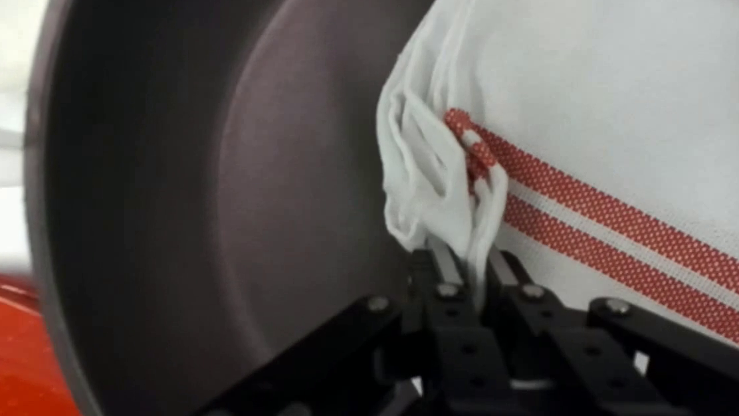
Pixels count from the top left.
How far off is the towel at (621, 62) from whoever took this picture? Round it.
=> 17 centimeters
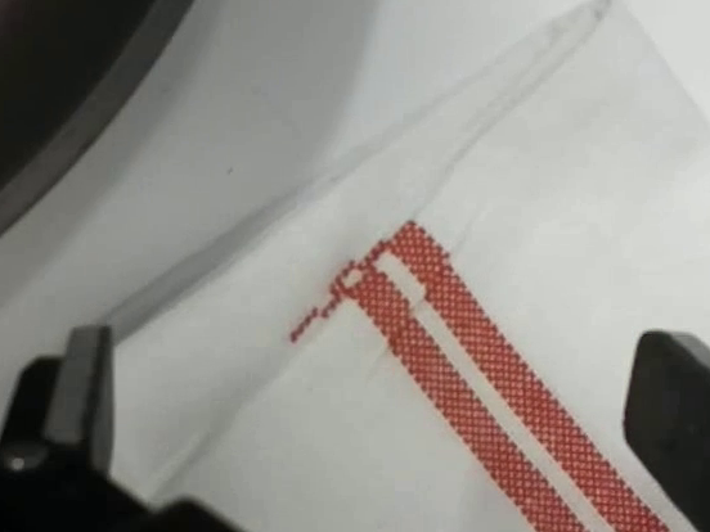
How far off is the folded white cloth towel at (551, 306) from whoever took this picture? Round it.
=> 25 centimeters
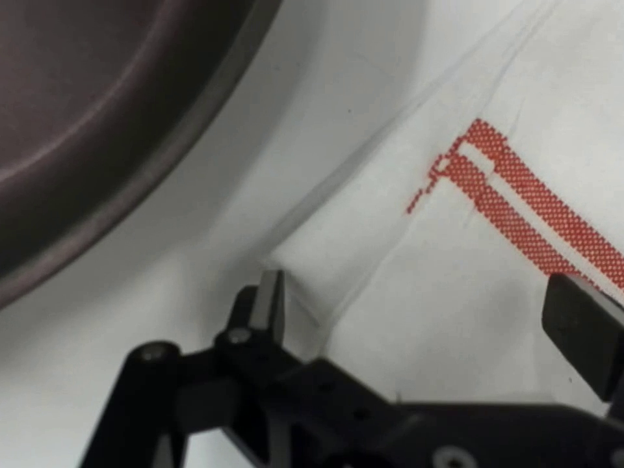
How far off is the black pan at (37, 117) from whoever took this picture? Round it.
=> 16 centimeters
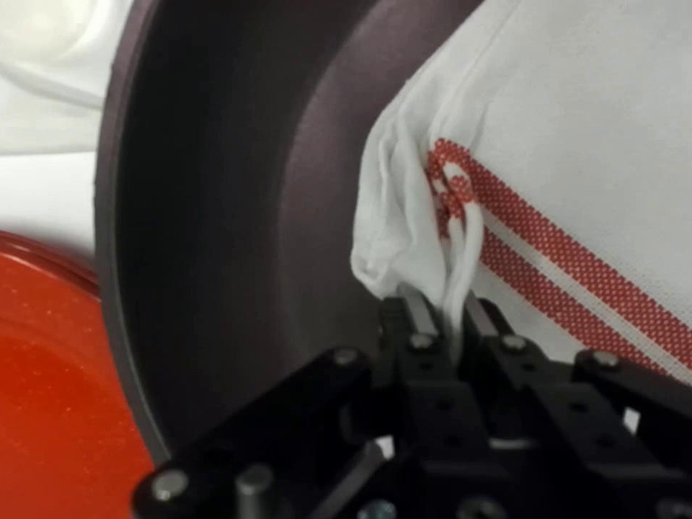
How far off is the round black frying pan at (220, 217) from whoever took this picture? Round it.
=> 20 centimeters
